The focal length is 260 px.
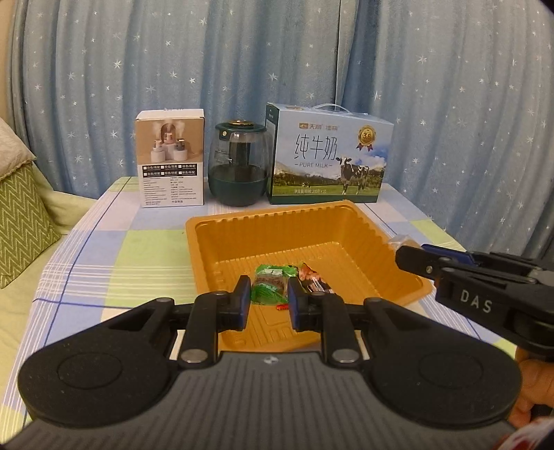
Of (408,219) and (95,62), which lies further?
(95,62)

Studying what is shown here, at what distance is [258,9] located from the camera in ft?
1.874

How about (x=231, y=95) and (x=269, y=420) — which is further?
(x=231, y=95)

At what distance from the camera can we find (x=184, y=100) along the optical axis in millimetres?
722

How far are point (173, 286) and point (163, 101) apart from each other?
2.169 ft

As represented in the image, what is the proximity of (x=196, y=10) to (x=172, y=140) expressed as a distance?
0.502 metres

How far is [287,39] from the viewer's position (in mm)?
641

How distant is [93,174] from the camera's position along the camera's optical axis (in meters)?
0.918

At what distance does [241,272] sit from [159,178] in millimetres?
259

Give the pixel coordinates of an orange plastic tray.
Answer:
[221,242]

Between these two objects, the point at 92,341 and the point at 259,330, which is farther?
the point at 259,330

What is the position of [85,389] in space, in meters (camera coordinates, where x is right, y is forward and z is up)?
(-0.043, 0.038, -0.039)

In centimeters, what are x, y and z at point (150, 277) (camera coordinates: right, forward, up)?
(-16.8, 33.1, -8.1)

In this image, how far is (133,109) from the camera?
753 mm

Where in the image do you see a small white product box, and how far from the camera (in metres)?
(171,159), 0.458 metres

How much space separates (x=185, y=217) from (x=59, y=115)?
0.903 m

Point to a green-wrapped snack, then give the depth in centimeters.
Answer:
[270,285], 14.6 centimeters

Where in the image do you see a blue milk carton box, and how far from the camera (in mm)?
(329, 159), 527 mm

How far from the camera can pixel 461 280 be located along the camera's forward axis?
0.101 m

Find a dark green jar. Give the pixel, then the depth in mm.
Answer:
(239, 166), 493 mm

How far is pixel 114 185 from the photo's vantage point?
56.9 centimetres

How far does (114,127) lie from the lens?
2.532 ft
